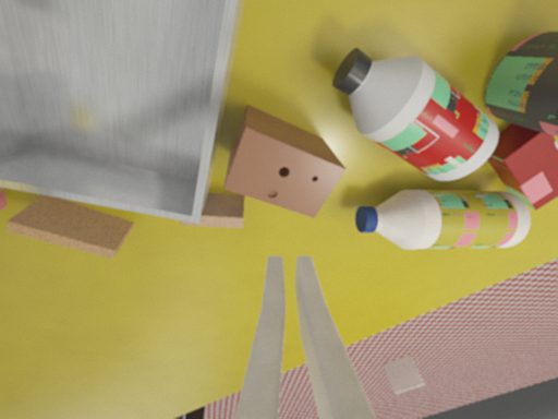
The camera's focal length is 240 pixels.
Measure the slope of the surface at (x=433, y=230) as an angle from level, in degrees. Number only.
16
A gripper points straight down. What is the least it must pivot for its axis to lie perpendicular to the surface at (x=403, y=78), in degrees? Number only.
46
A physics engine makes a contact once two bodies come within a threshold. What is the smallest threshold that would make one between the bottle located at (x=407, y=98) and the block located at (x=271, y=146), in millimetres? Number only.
28
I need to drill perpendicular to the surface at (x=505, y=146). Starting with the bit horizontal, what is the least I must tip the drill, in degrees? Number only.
0
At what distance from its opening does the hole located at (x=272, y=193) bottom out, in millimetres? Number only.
3
